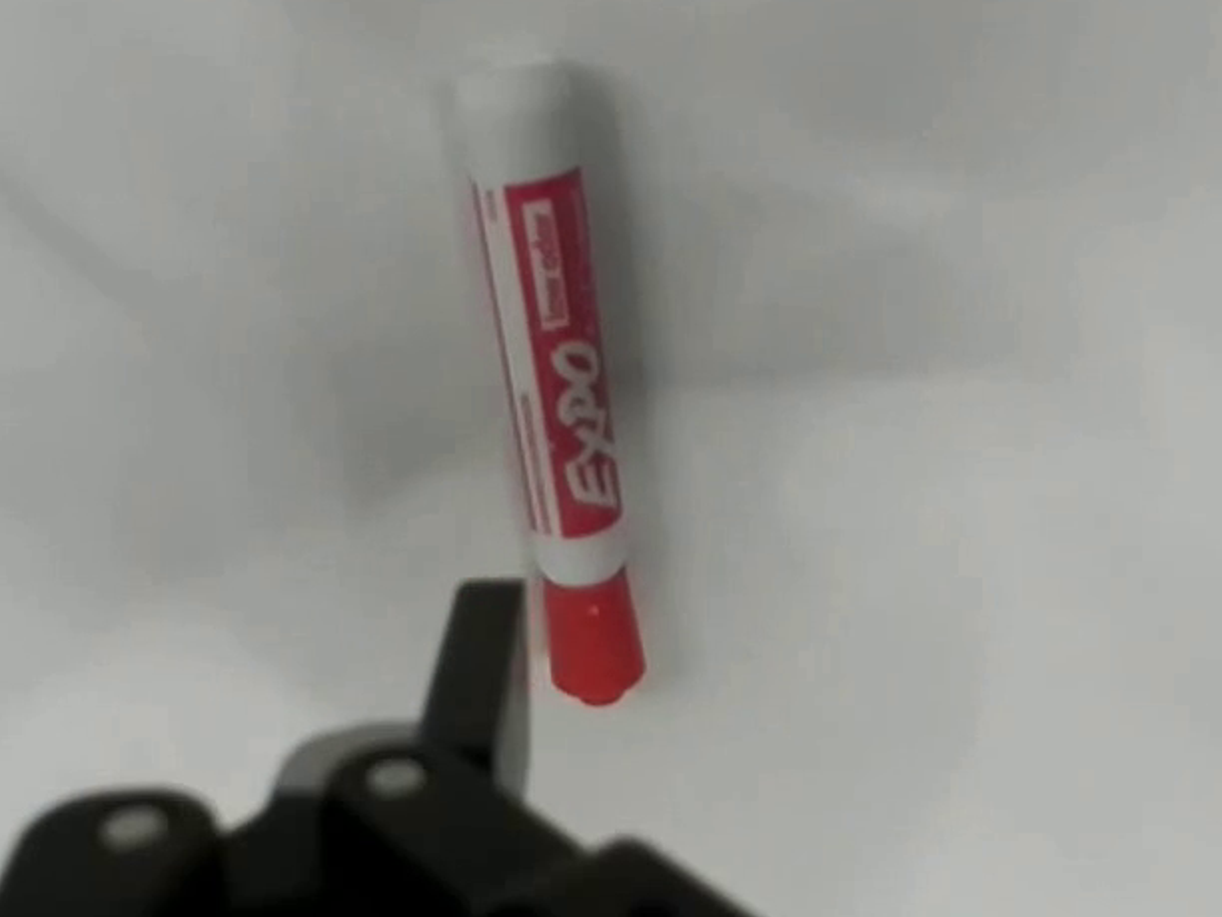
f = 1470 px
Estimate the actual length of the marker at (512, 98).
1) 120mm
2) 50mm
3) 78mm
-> 1
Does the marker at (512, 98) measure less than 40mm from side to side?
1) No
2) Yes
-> 2
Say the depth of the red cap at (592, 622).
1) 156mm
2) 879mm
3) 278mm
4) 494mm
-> 3
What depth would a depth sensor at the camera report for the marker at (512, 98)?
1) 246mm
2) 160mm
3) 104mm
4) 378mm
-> 1
